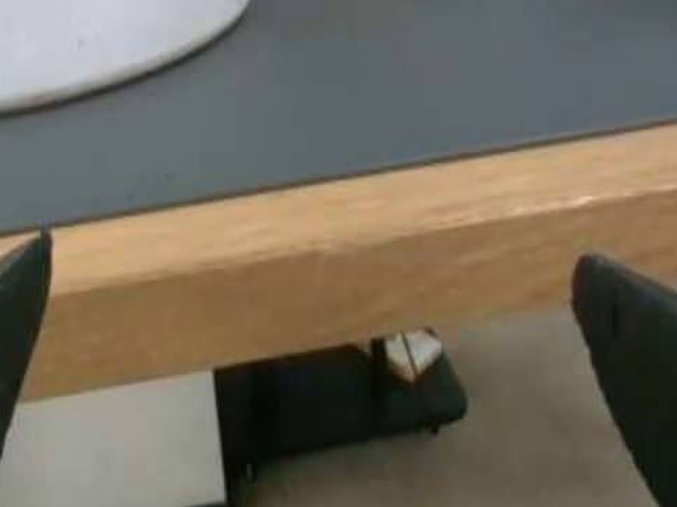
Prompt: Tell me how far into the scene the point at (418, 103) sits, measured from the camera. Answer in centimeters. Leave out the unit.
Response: 20.9

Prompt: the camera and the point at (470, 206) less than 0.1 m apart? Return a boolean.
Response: false

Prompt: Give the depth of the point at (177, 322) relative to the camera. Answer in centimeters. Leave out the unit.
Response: 15.6

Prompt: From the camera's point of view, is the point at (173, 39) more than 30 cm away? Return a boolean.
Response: false

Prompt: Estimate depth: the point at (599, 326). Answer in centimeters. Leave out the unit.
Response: 12.0

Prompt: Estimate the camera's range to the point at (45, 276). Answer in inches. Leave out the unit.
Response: 4.6

